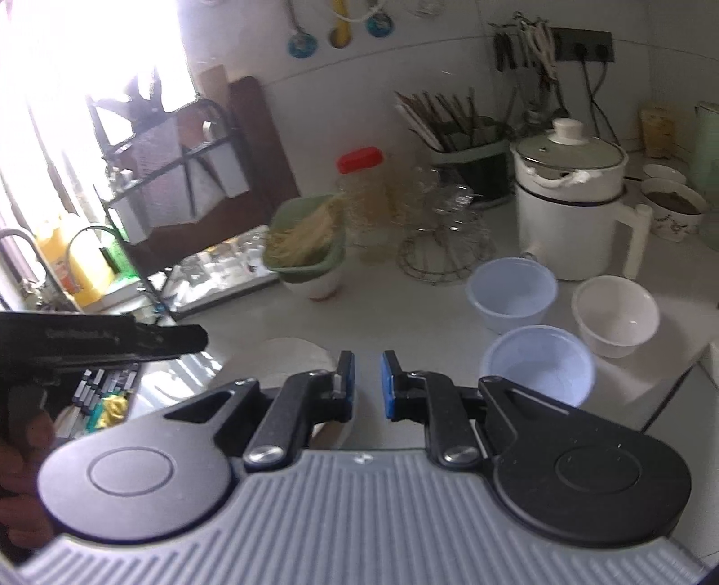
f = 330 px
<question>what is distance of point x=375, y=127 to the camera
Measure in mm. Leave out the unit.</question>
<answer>630</answer>
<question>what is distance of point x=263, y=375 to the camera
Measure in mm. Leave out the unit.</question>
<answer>424</answer>
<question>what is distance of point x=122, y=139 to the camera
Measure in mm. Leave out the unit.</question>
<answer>419</answer>
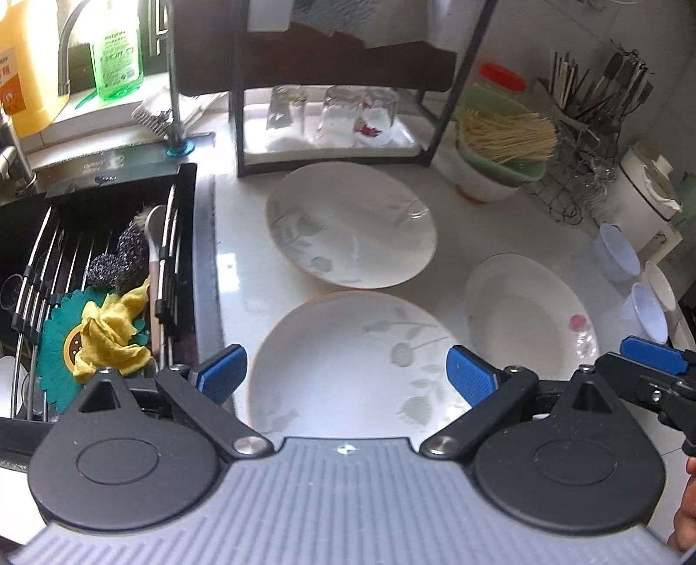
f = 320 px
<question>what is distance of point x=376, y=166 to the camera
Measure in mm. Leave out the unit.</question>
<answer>457</answer>
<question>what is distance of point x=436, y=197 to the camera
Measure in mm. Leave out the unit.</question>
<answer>446</answer>
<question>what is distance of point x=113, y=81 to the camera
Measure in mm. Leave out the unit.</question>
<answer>362</answer>
